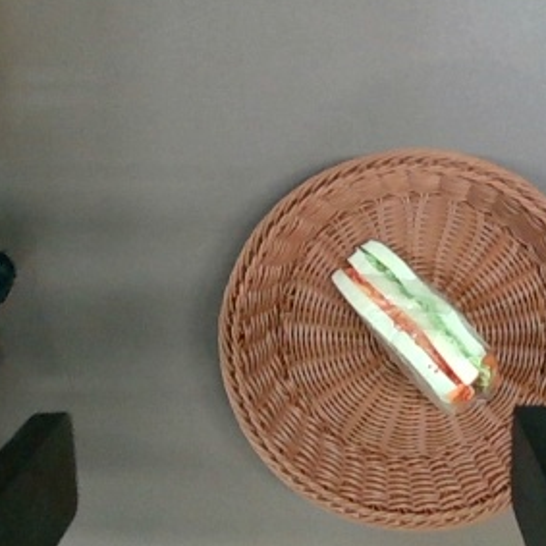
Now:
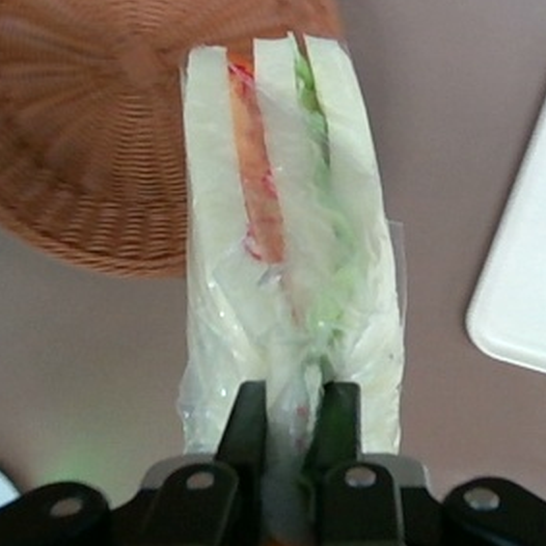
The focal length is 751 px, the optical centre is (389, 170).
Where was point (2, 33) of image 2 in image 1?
[291, 337]
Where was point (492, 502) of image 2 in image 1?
on the gripper
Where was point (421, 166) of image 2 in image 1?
out of view
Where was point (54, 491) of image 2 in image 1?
on the gripper
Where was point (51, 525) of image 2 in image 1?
on the gripper
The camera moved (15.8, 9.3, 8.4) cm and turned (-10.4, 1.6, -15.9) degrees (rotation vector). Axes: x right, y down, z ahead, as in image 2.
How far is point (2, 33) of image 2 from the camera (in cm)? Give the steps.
Match in image 1: (291, 337)
Lens distortion: small
With the camera's turn undone = (291, 337) rotated by (10.4, -1.6, 15.9) degrees = (249, 165)
Shift in x = 249 - 2 = 247 px
Pixels from centre = 249 - 389 = -140 px
Depth = (focal length * move right - pixels from centre * move ahead) / shift = (751 * 15.8 - (-140) * 8.4) / 247 = (11865.8 - (-1176)) / 247 = 13041.8 / 247 = 52.8 cm
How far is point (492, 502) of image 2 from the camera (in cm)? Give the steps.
Match in image 1: it moves with the camera, so can't triangulate
Depth by eye ~ 10.8 cm
